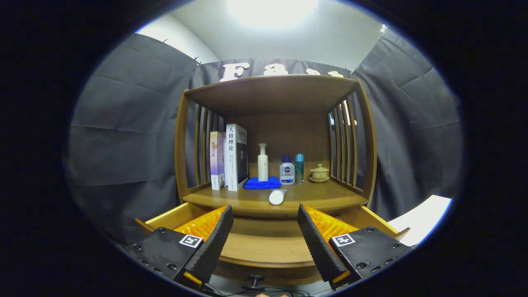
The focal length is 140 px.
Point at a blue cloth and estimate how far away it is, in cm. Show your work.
Position in the image: (272, 184)
Edges: (246, 183), (279, 182)
Apparent span = sqrt((279 - 246)^2 + (183 - 182)^2) = 33 px
Real span ≈ 12.1 cm
Distance from the camera = focal length * real span / apparent span = 140 * 12.1 / 33 = 51.3 cm
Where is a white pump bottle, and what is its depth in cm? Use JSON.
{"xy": [262, 157], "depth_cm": 53.8}
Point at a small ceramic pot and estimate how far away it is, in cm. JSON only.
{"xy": [319, 172], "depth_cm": 50.7}
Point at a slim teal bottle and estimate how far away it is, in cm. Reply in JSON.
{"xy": [299, 157], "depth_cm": 52.3}
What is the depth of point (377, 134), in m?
0.841
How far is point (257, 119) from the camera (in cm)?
65.0
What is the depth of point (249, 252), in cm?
21.9
